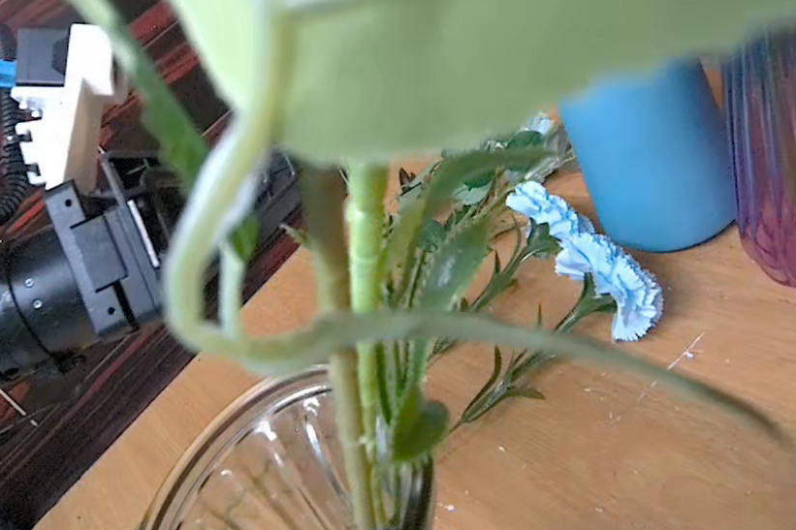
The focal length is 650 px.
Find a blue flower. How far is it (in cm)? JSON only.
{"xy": [590, 253], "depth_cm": 41.3}
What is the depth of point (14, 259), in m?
0.289
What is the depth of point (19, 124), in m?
0.308
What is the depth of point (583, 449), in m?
0.380
